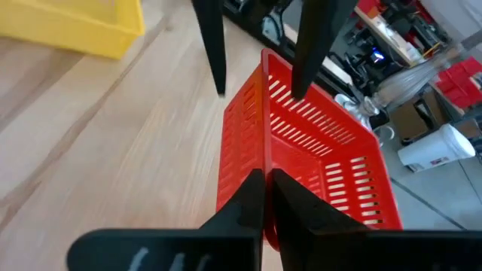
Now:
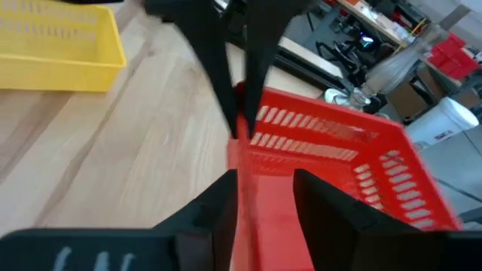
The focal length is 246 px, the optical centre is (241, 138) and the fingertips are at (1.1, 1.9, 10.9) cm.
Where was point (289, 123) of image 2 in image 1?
[295, 108]
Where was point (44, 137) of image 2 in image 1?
[49, 93]
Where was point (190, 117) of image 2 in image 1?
[200, 98]
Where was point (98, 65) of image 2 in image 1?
[113, 28]
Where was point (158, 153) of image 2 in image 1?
[163, 128]
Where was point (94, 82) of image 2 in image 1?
[107, 46]
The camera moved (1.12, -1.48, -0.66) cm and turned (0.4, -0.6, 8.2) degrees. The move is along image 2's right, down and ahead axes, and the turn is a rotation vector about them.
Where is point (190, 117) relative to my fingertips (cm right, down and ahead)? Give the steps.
In image 1: (200, 98)
Lens distortion: small
Corrected for the turn = (200, 98) rotated by (-0.4, 0.6, -8.2) degrees = (198, 106)
Parallax in y = 106 − 117 = -11 px
Pixels from centre = 106 − 138 = -32 px
Depth = (focal length × move down − pixels from centre × move ahead) / parallax = (246 × (-1.48) − (-32) × (-0.66)) / (-11) = (-364.08 − 21.12) / (-11) = -385.2 / (-11) = 35.0 cm
Right of the camera = (x − centre x) × depth / focal length = (190 − 241) × 35.0 / 246 = -7.3 cm
Down from the camera = (y − centre y) × depth / focal length = (117 − 138) × 35.0 / 246 = -3.0 cm
From the fingertips = (right, down, depth) − fingertips = (-7.3, -3.0, 35.0) − (1.1, 1.9, 10.9) = (-8.4, -4.9, 24.1) cm
Would the fingertips close on that exact spot? no
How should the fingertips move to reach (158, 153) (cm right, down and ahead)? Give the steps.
In image 1: (163, 128)
Lens distortion: small, but the shift is too small to rely on once the turn is undone
Estimated depth ≈ 30.0 cm
Right of the camera = (x − centre x) × depth / focal length = (158 − 241) × 30.0 / 246 = -10.1 cm
Down from the camera = (y − centre y) × depth / focal length = (153 − 138) × 30.0 / 246 = 1.8 cm
From the fingertips = (right, down, depth) − fingertips = (-10.1, 1.8, 30.0) − (1.1, 1.9, 10.9) = (-11.2, -0.1, 19.1) cm
Would the fingertips close on that exact spot? no
